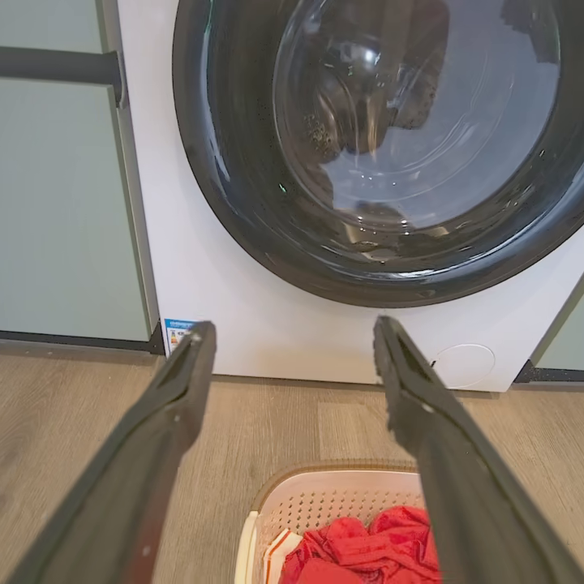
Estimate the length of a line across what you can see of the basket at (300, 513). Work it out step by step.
Real size ~ 19.7 cm
Endpoints: (239, 543), (406, 464)
Apparent size = sqrt((406 - 239)**2 + (543 - 464)**2) = 185 px
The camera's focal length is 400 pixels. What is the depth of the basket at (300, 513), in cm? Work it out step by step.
Distance = focal length * real size / apparent size = 400 * 19.7 / 185 = 42.6 cm
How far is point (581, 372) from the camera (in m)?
0.718
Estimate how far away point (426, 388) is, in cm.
7.7
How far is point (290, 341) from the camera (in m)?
0.630
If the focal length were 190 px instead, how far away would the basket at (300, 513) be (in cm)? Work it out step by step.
Distance = focal length * real size / apparent size = 190 * 19.7 / 185 = 20.2 cm
